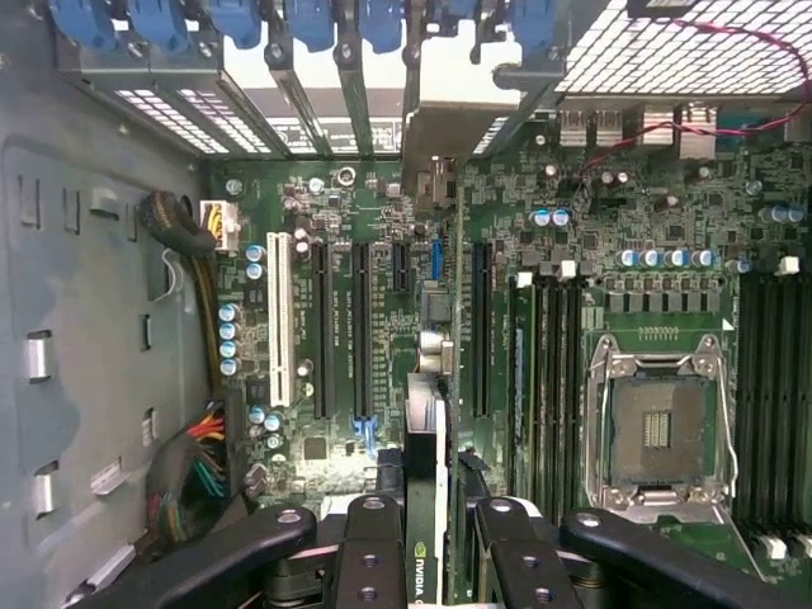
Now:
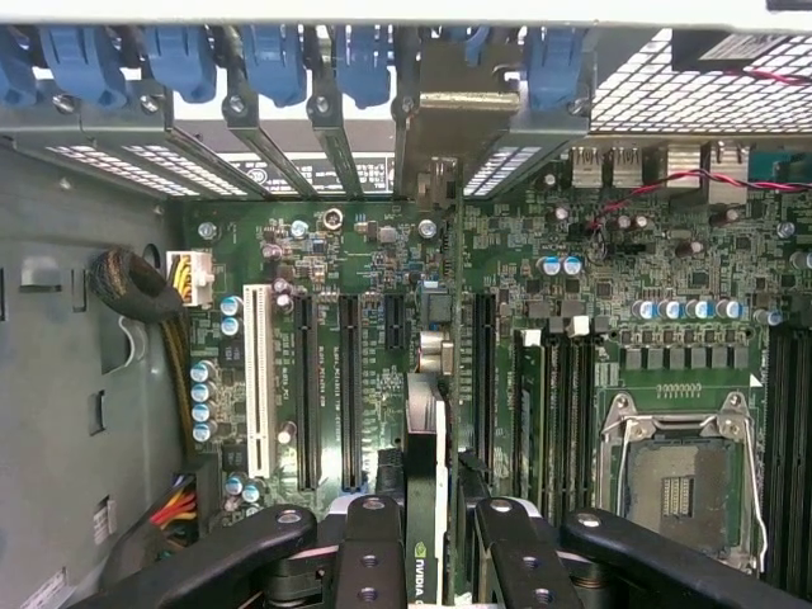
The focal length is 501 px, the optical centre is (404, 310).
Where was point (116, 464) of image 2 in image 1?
[158, 382]
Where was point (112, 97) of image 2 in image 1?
[177, 42]
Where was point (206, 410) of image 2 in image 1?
[232, 347]
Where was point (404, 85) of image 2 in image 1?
[412, 37]
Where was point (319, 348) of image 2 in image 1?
[333, 292]
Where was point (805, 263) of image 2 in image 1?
[771, 217]
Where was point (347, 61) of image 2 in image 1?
[367, 13]
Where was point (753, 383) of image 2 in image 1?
[725, 327]
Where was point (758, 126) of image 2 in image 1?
[721, 86]
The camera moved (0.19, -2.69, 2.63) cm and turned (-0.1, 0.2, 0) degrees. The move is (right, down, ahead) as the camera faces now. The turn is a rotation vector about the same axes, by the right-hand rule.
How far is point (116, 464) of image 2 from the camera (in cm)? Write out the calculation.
Match in image 1: (158, 382)
Lens distortion: small
Without the rotation = (158, 382) rotated by (0.1, -0.2, 0) degrees = (156, 381)
Disparity in y = 381 - 464 = -83 px
Pixels from centre = 381 - 310 = 71 px
Depth = (focal length × move down - pixels from centre × move ahead) / disparity = (501 × (-2.69) - 71 × 2.63) / (-83) = (-1347.69 - 186.73) / (-83) = -1534.42 / (-83) = 18.5 cm
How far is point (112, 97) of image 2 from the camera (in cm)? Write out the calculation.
Match in image 1: (177, 42)
Lens distortion: small
Without the rotation = (177, 42) rotated by (0.1, -0.2, 0) degrees = (175, 40)
Disparity in x = 175 - 112 = 63 px
Pixels from centre = 175 - 404 = -229 px
Depth = (focal length × move right - pixels from centre × move ahead) / disparity = (501 × 0.19 - (-229) × 2.63) / 63 = (95.19 - (-602.27)) / 63 = 697.46 / 63 = 11.1 cm
